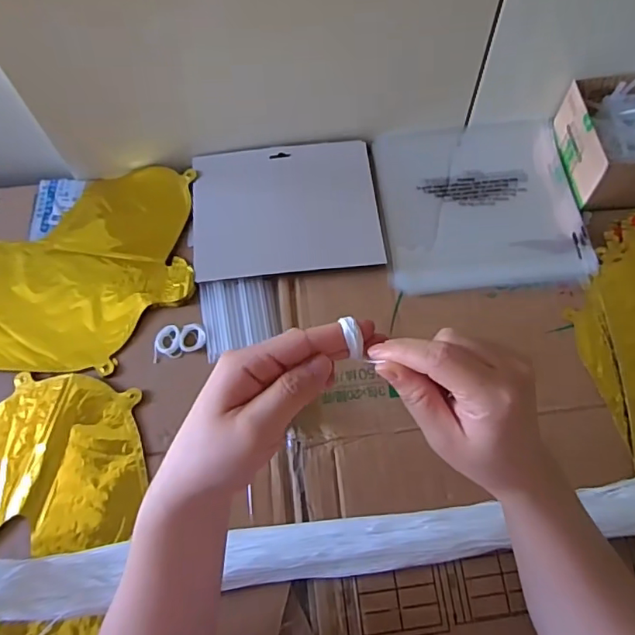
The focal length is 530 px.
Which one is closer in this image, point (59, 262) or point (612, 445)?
point (612, 445)

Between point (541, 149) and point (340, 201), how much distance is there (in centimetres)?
25.4

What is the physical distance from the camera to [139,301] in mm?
548

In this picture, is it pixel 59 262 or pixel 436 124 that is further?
pixel 436 124

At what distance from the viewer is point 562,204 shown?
592 millimetres

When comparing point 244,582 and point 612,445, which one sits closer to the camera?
point 244,582

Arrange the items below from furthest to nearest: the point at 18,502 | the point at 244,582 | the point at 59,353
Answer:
the point at 59,353, the point at 18,502, the point at 244,582

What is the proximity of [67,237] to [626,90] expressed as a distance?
63.5cm

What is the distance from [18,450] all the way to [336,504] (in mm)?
290

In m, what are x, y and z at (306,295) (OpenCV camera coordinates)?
(-0.011, -0.022, 0.554)

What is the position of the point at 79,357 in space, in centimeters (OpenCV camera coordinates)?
(-23.0, 3.9, 52.6)

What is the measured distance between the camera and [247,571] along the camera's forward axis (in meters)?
0.42

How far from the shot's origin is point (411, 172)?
61.6cm

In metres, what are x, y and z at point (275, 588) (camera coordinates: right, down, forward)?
(-0.035, 0.227, 0.439)

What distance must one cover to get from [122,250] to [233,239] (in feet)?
0.39

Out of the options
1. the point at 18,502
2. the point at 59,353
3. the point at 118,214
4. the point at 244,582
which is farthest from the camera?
the point at 118,214

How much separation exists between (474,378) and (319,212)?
1.231 feet

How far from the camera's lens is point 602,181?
0.55 metres

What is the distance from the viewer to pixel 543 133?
25.26 inches

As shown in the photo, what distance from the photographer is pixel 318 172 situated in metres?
0.61

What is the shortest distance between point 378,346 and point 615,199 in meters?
0.43

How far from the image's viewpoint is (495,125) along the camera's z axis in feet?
2.15

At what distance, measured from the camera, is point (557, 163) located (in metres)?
0.62
